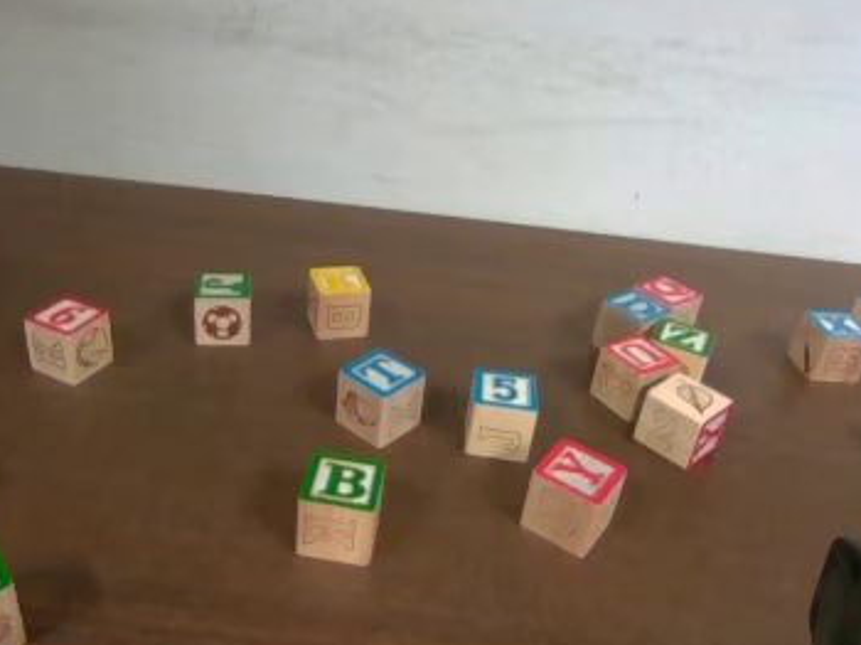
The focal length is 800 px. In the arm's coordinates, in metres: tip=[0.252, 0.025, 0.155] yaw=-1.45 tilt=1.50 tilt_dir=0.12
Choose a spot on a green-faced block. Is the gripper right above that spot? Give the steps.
Green-faced block: at (340, 486)
Where the gripper would land: below the image
Error right in the image ≈ -0.001 m
Error up in the image ≈ 0.173 m
Image right, in the arm's axes = (cos(yaw), sin(yaw)) = (cos(-1.45), sin(-1.45)) = (0.121, -0.993)
Image up, in the arm's axes = (-sin(yaw), cos(yaw)) = (0.993, 0.121)
Move = error right * image right + error up * image up = -0.001 * (0.121, -0.993) + 0.173 * (0.993, 0.121) = (0.172, 0.022) m
Target = tip + move = (0.252, 0.025) + (0.172, 0.022) = (0.424, 0.047) m
Distance to move = sqrt(0.172^2 + 0.022^2) = 0.173 m
Lined up (within 0.02 m)? 0.173 >= 0.02, so no
